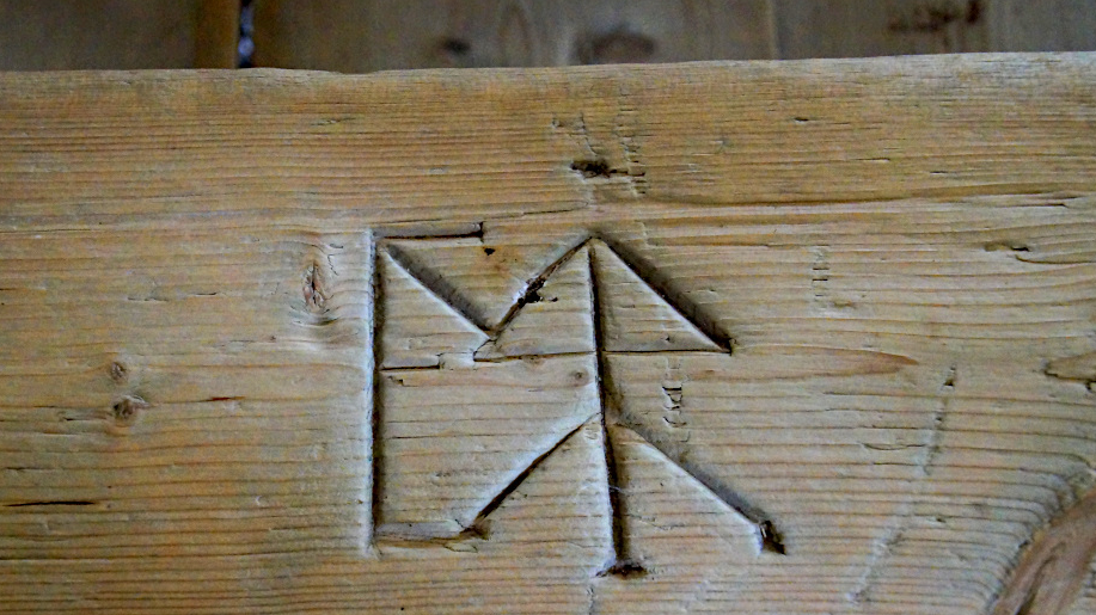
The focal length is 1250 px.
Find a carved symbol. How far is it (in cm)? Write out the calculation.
Pixel: (518, 380)
Opposite edges: (374, 391), (727, 351)
Apparent size = √((727 − 374)² + (391 − 351)²) = 355 px
True size ≈ 9.1 cm
Depth = focal length × true size ÷ apparent size = 1250 × 9.1 ÷ 355 = 32.0 cm
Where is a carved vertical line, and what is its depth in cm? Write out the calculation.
Pixel: (602, 419)
Opposite edges: (591, 243), (617, 566)
Apparent size = √((617 − 591)² + (566 − 243)²) = 324 px
True size ≈ 8.1 cm
Depth = focal length × true size ÷ apparent size = 1250 × 8.1 ÷ 324 = 31.2 cm
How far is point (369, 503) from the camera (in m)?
0.311
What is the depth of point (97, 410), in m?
0.312
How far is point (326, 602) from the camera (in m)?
0.305
